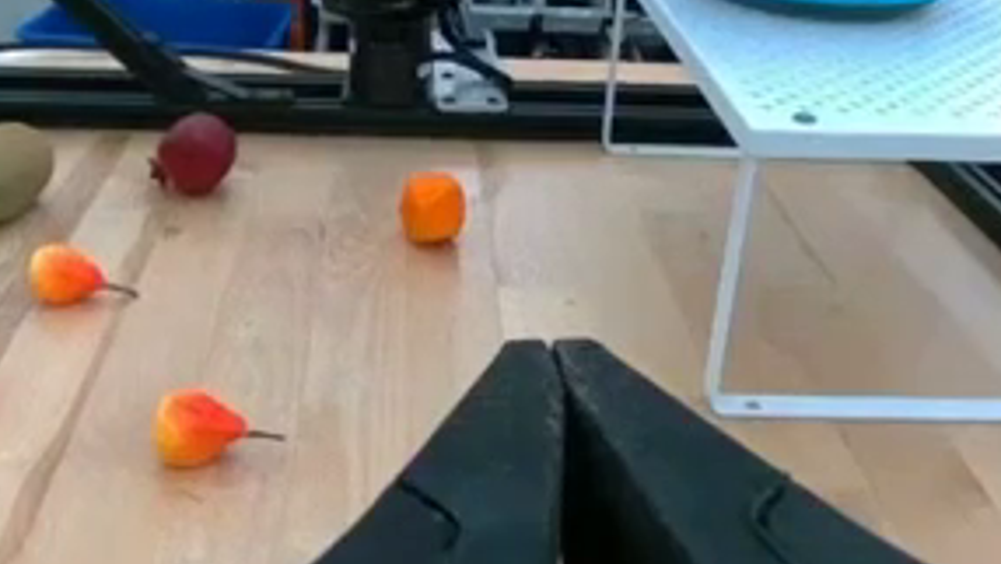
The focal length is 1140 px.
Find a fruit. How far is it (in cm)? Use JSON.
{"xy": [194, 162], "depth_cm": 67.3}
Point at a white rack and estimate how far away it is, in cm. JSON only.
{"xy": [964, 82], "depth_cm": 50.2}
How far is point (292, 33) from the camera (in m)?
2.58
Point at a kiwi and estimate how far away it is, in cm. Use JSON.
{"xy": [5, 162], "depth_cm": 63.6}
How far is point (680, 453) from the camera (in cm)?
7.9
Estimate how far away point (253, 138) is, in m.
0.77
